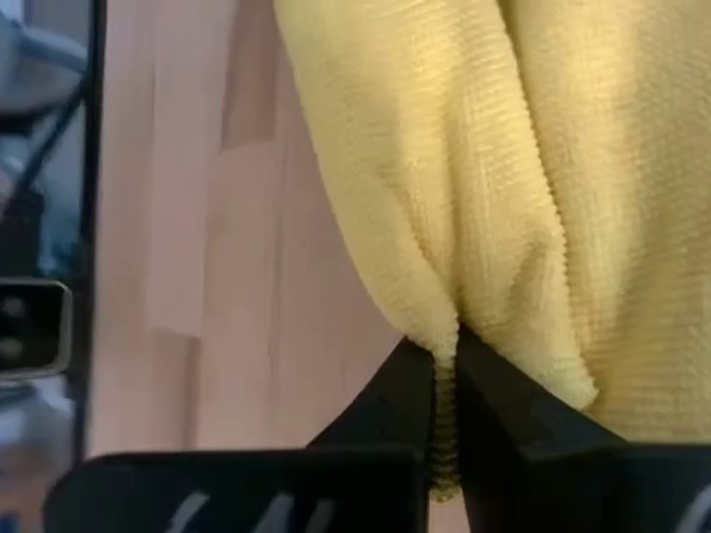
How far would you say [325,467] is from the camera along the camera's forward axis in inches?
1.38

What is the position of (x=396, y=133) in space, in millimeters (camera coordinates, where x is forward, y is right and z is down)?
(106, 9, -29)

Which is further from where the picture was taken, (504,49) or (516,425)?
(504,49)

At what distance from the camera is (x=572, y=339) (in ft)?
0.299

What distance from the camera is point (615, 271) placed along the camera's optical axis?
3.57 inches

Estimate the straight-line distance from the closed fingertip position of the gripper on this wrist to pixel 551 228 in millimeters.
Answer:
37

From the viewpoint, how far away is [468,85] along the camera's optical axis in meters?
0.102

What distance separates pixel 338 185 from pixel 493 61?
4.4 centimetres

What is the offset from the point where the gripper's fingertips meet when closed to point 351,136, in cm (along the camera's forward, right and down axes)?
(0.2, -1.9, -4.9)

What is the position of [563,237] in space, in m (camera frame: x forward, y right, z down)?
(0.095, 0.042, -0.006)

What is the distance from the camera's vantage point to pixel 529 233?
0.309 ft

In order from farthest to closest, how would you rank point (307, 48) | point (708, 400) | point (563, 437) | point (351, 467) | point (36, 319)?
point (36, 319) > point (307, 48) > point (708, 400) > point (563, 437) > point (351, 467)

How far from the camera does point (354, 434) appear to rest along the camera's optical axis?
61 mm

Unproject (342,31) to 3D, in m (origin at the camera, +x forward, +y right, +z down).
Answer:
(0.111, -0.003, -0.054)

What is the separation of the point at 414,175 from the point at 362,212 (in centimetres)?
1.4

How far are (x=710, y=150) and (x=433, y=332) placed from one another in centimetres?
6.1

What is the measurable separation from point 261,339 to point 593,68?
0.120 metres

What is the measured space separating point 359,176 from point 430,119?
0.020 m

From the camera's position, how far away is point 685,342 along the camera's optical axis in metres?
0.081

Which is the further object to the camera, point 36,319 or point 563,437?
point 36,319

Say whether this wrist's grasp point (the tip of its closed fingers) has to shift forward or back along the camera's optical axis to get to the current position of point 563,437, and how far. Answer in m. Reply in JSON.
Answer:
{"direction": "back", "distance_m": 0.050}

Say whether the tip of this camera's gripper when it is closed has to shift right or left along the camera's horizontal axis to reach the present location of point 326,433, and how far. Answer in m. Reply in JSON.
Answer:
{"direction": "left", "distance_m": 0.022}

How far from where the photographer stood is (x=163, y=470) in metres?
0.036

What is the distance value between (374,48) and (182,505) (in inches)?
3.97

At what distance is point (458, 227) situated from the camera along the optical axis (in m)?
0.101

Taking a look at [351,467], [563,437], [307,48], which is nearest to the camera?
[351,467]

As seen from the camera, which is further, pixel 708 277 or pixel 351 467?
pixel 708 277
